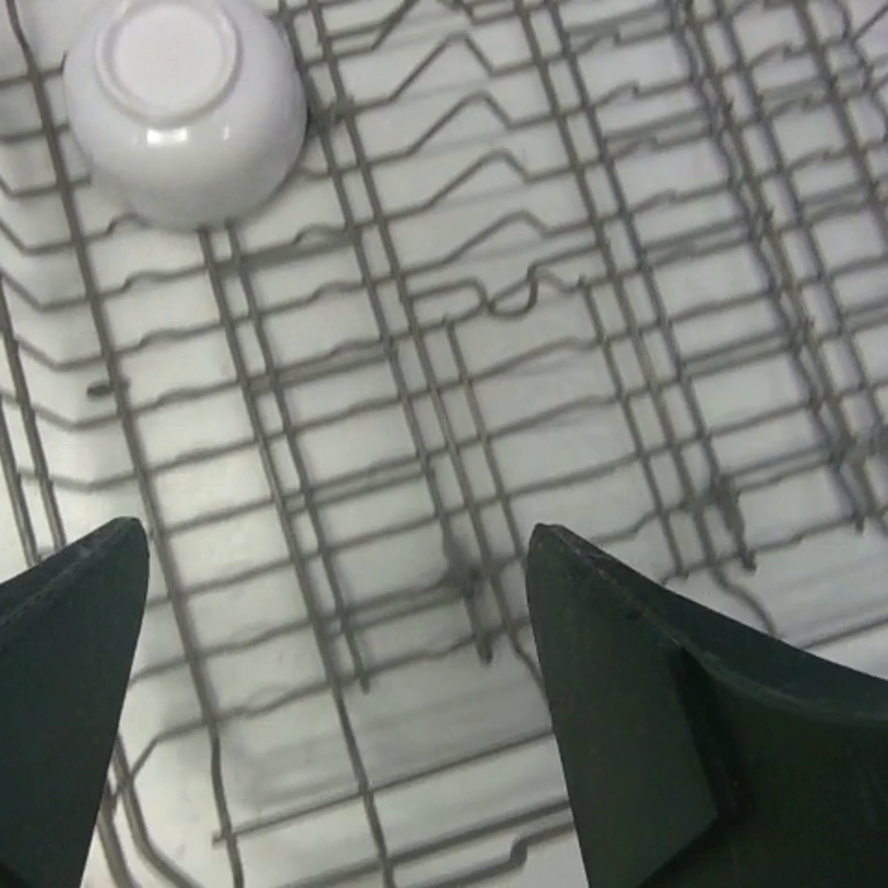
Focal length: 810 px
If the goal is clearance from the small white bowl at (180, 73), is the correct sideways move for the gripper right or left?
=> Right
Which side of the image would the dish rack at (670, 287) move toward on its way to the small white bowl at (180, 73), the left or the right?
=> Left
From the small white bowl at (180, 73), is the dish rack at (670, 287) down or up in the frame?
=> Down
